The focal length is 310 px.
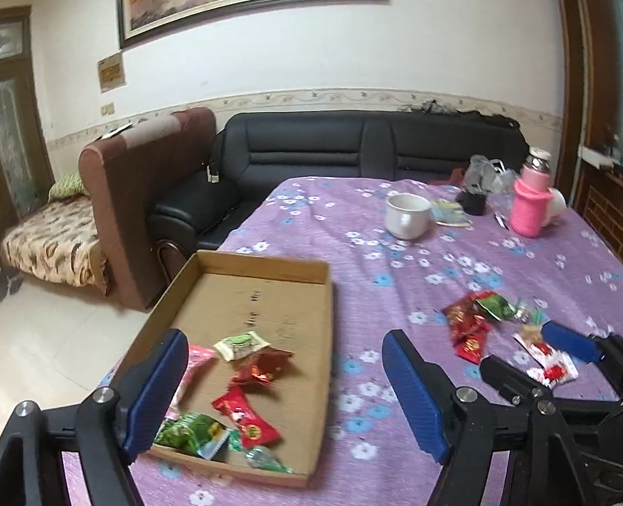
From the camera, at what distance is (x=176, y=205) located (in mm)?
1311

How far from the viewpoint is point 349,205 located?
677mm

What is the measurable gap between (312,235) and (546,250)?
1.605ft

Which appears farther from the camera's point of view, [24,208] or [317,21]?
[24,208]

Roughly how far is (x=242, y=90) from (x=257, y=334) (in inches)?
70.12

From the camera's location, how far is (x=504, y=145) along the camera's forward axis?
136.2cm

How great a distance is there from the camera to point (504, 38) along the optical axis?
1.20 m

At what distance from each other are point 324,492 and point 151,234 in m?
1.43

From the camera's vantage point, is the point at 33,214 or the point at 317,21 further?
the point at 33,214

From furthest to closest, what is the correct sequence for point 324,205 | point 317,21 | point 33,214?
1. point 33,214
2. point 317,21
3. point 324,205

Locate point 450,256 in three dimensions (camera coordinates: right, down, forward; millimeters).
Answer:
(237, 6, 481)

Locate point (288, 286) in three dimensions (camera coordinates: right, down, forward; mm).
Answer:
(-32, 48, 432)

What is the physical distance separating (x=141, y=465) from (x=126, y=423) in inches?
8.86

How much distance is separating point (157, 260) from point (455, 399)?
1.59m

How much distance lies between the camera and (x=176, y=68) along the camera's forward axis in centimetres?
165.3

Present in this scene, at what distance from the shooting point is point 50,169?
7.171ft

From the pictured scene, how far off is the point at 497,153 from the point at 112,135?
1910 mm

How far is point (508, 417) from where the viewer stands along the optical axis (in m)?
0.07

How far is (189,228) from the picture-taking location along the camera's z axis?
1.28 meters

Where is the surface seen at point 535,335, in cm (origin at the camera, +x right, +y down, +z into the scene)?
(29.0, 10.5, 30.3)

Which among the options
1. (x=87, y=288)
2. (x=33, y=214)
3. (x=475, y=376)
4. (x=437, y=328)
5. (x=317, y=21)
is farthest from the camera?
(x=33, y=214)

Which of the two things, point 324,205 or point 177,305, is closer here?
point 177,305

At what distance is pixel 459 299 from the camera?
0.40 meters
